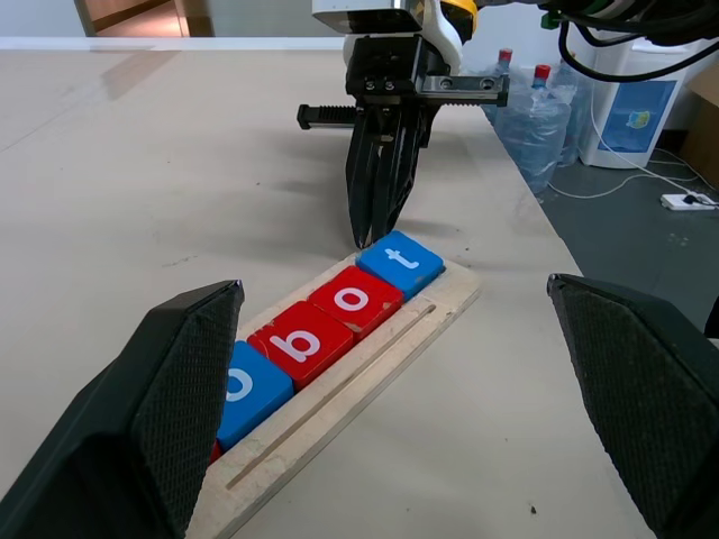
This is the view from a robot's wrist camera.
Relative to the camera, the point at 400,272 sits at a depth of eight inches.
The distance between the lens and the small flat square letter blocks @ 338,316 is seven inches.
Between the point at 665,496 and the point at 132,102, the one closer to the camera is the point at 665,496.
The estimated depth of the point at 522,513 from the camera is five inches.
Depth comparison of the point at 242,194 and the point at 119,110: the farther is the point at 119,110.
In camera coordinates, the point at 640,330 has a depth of three inches.
